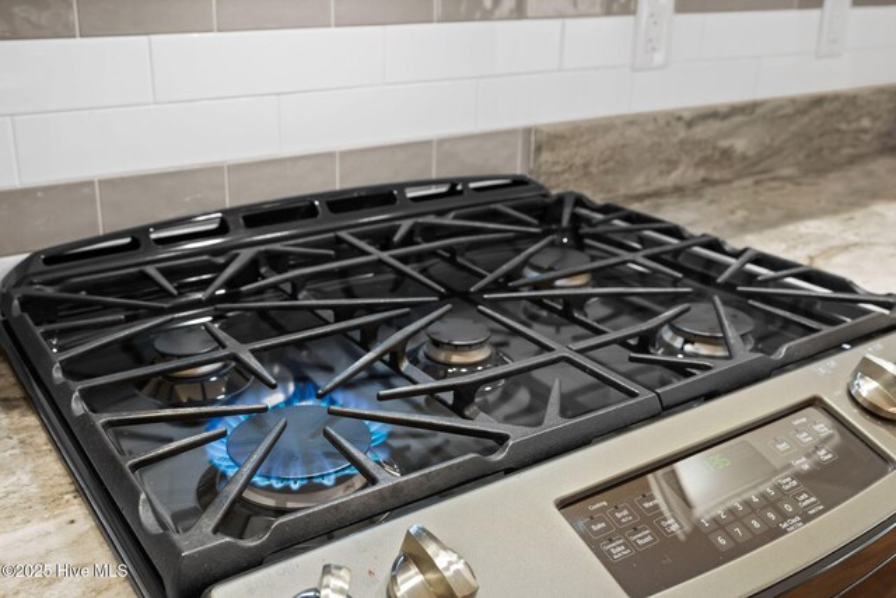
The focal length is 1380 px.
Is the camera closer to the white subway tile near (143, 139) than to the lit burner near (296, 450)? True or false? false
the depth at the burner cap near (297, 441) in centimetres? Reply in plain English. Estimated at 98cm.
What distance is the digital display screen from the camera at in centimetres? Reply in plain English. It's 99cm away.
